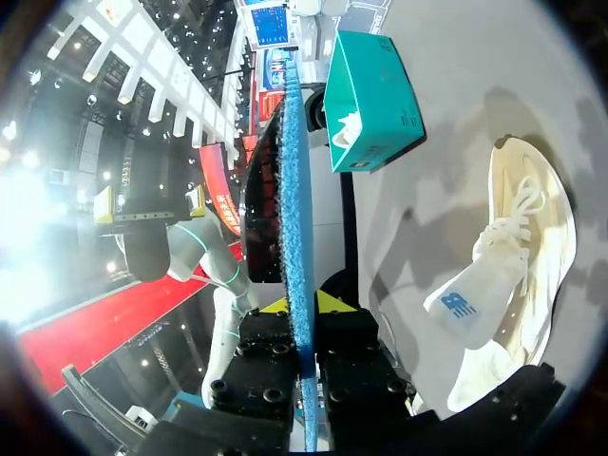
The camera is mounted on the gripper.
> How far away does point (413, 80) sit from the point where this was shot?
31 cm.
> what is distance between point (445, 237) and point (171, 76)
759 cm.
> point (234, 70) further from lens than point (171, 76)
Yes.
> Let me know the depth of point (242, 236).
264 cm.
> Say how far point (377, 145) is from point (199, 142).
744 cm.
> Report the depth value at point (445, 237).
31 cm.
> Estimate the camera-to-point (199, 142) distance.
609 cm.
